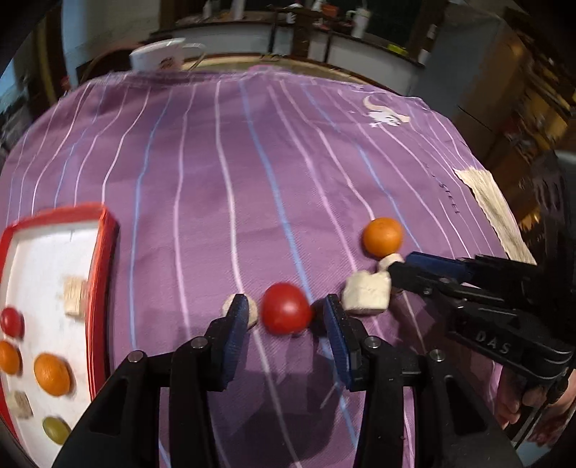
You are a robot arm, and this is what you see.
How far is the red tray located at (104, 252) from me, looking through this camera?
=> Roughly 12.1 cm.
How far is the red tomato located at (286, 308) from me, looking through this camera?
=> Roughly 12.4 cm.
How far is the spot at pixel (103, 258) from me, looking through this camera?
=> Roughly 11.8 cm.
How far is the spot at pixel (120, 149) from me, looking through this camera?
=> Roughly 19.1 cm.
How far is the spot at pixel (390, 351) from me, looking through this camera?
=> Roughly 6.7 cm.
